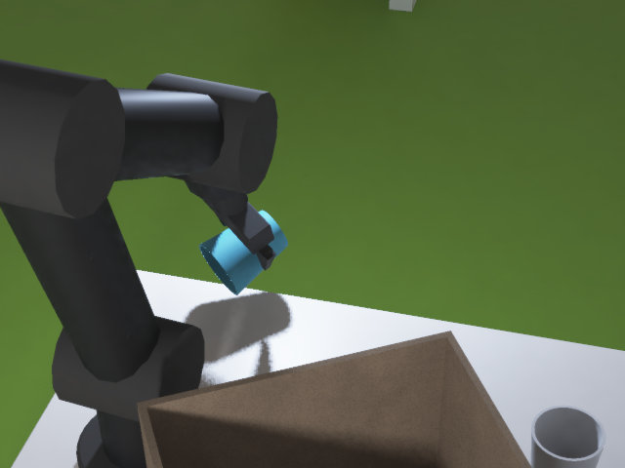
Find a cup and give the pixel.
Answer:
(238, 256)

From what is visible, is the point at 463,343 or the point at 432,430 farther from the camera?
the point at 463,343

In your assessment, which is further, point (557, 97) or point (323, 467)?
point (557, 97)

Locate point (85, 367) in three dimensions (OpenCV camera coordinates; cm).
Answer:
(-21.8, 12.8, 111.7)

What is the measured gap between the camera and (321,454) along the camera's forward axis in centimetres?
113.8

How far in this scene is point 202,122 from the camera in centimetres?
110.3

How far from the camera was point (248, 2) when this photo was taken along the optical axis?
11.251 ft

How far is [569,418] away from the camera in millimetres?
1169

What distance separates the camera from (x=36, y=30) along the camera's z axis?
10.862 ft

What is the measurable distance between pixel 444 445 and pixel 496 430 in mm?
160

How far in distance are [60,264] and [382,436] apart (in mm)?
382

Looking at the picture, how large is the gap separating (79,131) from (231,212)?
0.476 m

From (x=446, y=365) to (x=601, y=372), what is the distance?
328 mm

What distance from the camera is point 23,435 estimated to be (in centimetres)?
212.2

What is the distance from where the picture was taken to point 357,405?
111.0 centimetres

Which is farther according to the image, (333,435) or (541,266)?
(541,266)

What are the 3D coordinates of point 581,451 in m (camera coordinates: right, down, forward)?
(0.273, 0.222, 1.180)

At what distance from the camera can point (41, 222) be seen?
2.976 feet
